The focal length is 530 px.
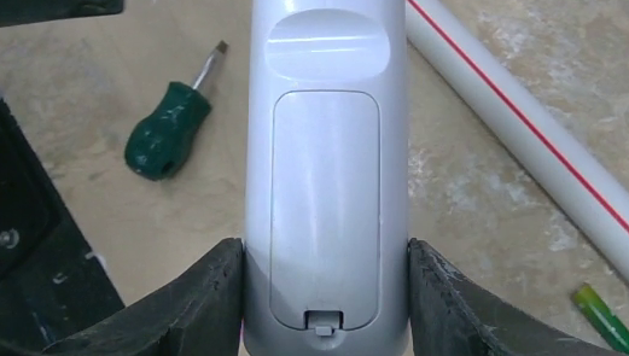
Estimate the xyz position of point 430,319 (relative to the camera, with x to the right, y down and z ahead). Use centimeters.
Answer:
(2.4, 2.9, 10.9)

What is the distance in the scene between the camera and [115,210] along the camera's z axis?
34.9 cm

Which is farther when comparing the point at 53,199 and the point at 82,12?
the point at 53,199

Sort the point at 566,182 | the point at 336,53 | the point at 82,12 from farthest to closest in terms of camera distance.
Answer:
the point at 566,182 → the point at 82,12 → the point at 336,53

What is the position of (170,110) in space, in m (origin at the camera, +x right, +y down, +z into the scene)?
(-0.085, -0.040, 0.312)

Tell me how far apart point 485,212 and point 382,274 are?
14.0cm

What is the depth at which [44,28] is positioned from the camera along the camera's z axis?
0.415 m

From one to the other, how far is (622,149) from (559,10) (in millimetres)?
78

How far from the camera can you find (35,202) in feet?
1.225

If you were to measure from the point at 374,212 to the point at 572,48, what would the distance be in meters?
0.180

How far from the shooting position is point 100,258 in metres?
0.346

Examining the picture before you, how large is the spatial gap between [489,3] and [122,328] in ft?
0.842

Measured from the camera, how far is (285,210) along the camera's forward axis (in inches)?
5.25

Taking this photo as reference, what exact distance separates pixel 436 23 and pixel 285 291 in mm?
177

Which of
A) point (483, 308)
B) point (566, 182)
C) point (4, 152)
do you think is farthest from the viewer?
point (4, 152)

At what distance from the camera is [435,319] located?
105 millimetres

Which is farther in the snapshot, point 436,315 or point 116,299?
point 116,299

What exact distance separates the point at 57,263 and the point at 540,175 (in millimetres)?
311

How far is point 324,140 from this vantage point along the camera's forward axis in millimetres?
134

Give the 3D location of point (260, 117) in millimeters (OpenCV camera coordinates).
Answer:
(-14, -16, 139)

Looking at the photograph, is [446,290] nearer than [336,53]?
Yes

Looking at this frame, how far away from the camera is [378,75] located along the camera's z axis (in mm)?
137

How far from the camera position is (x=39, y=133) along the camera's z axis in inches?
15.47
